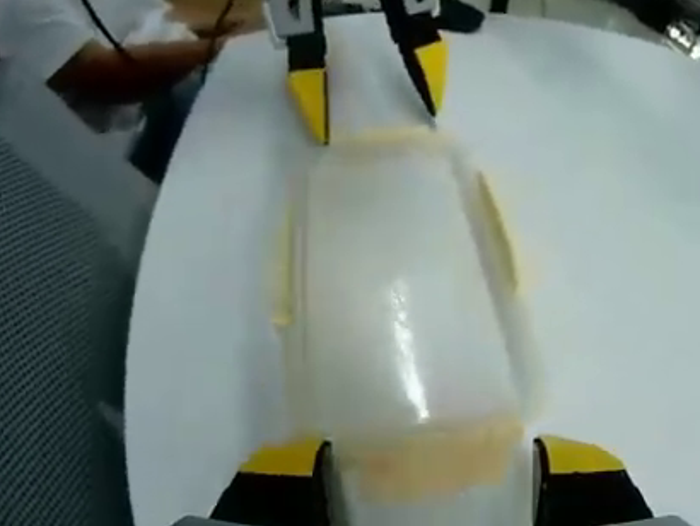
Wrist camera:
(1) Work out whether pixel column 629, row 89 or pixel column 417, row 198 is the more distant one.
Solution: pixel column 629, row 89
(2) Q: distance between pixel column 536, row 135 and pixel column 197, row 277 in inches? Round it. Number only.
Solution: 10
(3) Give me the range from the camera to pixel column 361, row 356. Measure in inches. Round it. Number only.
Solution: 6
